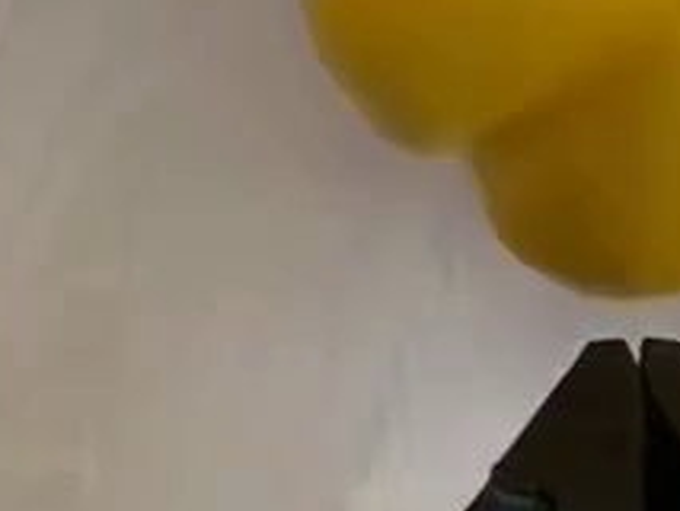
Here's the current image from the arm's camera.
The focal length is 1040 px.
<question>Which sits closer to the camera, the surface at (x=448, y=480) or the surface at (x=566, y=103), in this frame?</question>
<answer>the surface at (x=566, y=103)</answer>
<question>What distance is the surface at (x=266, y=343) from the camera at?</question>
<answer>17.4 cm</answer>
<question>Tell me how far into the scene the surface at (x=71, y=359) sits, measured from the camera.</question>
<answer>18.0 cm</answer>
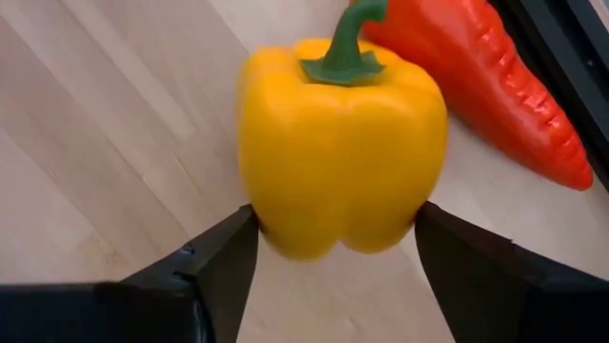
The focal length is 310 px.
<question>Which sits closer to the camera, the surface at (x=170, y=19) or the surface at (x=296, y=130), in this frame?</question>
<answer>the surface at (x=296, y=130)</answer>
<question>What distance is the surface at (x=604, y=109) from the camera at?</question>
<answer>12.4 cm</answer>
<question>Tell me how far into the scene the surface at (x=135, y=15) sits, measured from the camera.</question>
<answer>15.6 cm</answer>
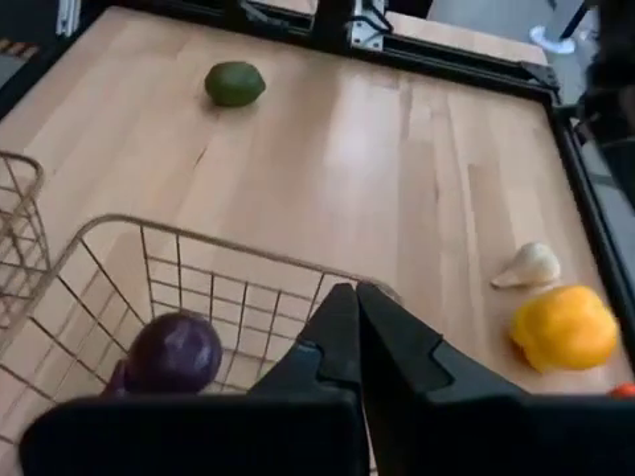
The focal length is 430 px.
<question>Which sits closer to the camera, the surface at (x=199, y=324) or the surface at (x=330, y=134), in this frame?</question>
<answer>the surface at (x=199, y=324)</answer>
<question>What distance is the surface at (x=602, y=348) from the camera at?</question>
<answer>36.6 cm</answer>
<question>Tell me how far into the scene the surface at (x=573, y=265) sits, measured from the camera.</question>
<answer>51.0 cm</answer>
